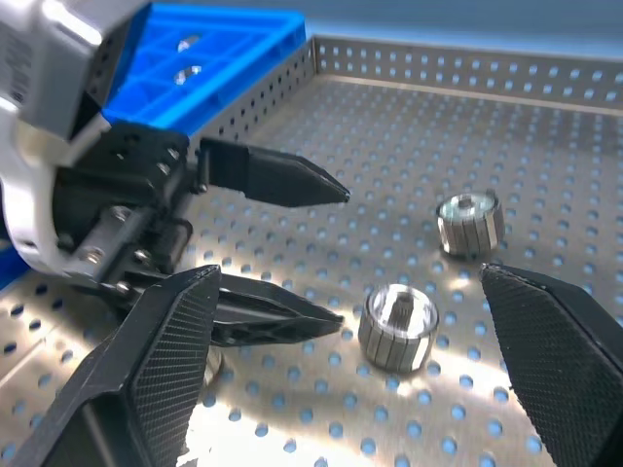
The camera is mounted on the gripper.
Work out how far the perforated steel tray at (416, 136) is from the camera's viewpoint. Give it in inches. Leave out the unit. 13.9
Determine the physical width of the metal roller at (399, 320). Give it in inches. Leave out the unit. 1.3
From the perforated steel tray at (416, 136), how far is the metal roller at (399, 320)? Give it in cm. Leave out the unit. 22.1
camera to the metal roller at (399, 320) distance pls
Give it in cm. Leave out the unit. 18.5
